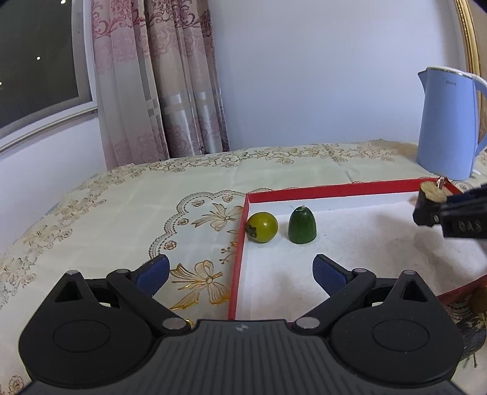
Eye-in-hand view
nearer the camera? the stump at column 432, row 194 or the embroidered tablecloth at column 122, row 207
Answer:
The stump
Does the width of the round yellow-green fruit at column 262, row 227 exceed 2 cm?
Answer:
Yep
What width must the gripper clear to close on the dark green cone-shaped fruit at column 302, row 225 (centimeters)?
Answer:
3.0 cm
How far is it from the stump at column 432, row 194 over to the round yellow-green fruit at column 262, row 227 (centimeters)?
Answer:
18.7 cm
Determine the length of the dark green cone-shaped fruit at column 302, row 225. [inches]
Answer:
1.7 in
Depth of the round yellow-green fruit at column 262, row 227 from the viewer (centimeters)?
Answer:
24.5 cm
